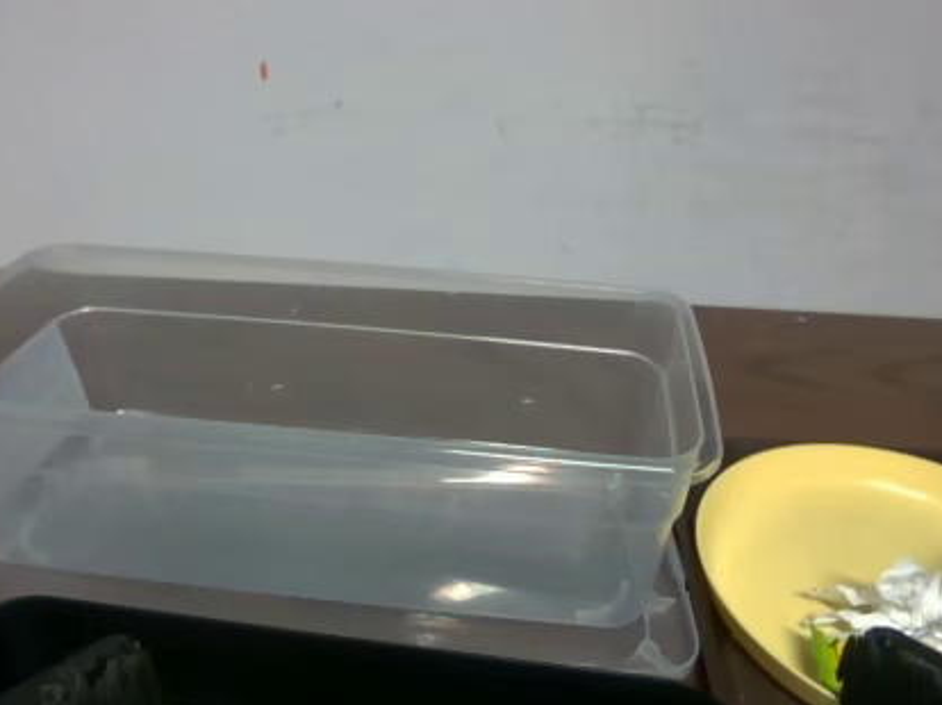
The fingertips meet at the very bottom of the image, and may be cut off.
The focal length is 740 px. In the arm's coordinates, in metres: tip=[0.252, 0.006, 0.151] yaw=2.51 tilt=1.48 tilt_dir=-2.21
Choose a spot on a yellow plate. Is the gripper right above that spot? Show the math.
Yellow plate: at (820, 510)
Going straight down, the gripper lands: below the image
Gap right in the image ≈ 0.176 m
Gap up in the image ≈ 0.233 m
Image right, in the arm's axes = (cos(yaw), sin(yaw)) = (cos(2.51), sin(2.51)) = (-0.807, 0.590)
Image up, in the arm's axes = (-sin(yaw), cos(yaw)) = (-0.590, -0.807)
Move = gap right × image right + gap up × image up = 0.176 × (-0.807, 0.590) + 0.233 × (-0.590, -0.807) = (-0.280, -0.084) m
New position = tip + move = (0.252, 0.006) + (-0.280, -0.084) = (-0.028, -0.078) m
Distance to move = √((-0.280)² + (-0.084)²) = 0.292 m
Lined up (within 0.02 m)? 0.292 ≥ 0.02, so no
